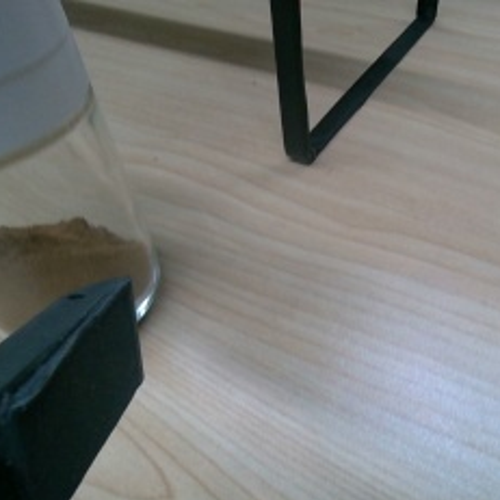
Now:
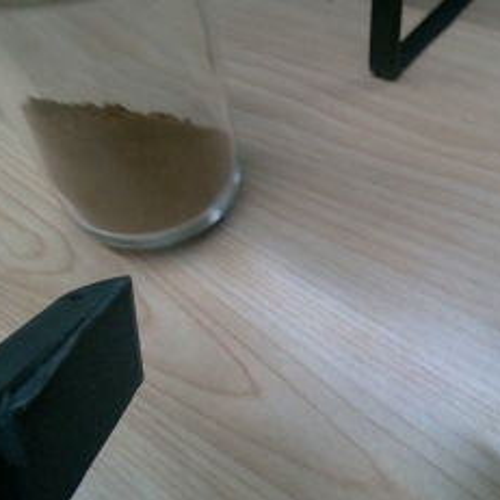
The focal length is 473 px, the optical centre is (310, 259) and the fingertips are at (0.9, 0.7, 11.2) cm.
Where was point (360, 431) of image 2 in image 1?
out of view
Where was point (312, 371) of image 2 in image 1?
[222, 468]
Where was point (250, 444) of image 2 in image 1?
out of view
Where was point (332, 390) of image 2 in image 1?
[239, 486]
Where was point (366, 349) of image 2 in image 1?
[272, 442]
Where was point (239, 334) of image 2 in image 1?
[156, 436]
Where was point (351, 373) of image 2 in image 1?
[261, 466]
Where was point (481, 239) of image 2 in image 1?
[380, 322]
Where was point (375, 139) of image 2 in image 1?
[292, 225]
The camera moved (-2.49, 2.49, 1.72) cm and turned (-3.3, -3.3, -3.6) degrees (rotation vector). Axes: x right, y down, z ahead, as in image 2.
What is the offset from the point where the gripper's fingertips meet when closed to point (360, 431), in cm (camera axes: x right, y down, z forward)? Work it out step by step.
Same point in image 1: out of view, so can't triangulate
Depth by eye ~ 13.4 cm
Right of the camera = (x - centre x) * depth / focal length = (360 - 310) * 13.4 / 473 = 1.4 cm
Down from the camera = (y - centre y) * depth / focal length = (431 - 259) * 13.4 / 473 = 4.9 cm
From the fingertips = (right, down, depth) - fingertips = (1.4, 4.9, 13.4) - (0.9, 0.7, 11.2) = (0.5, 4.2, 2.2) cm
Between the fingers? no
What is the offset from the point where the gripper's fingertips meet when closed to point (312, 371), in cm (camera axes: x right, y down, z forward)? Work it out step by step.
Same point in image 1: (222, 468)
Lens distortion: small
With the camera's turn undone = (222, 468) rotated by (3.3, 3.3, 3.6) degrees = (240, 430)
Disparity in x = 240 - 312 = -72 px
Pixels from centre = 240 - 310 = -70 px
Depth = (focal length * move right - pixels from centre * move ahead) / disparity = (473 * (-2.49) - (-70) * 1.72) / (-72) = (-1177.77 - (-120.4)) / (-72) = -1057.37 / (-72) = 14.7 cm
Right of the camera = (x - centre x) * depth / focal length = (312 - 310) * 14.7 / 473 = 0.1 cm
Down from the camera = (y - centre y) * depth / focal length = (371 - 259) * 14.7 / 473 = 3.5 cm
From the fingertips = (right, down, depth) - fingertips = (0.1, 3.5, 14.7) - (0.9, 0.7, 11.2) = (-0.8, 2.8, 3.5) cm
Between the fingers? no
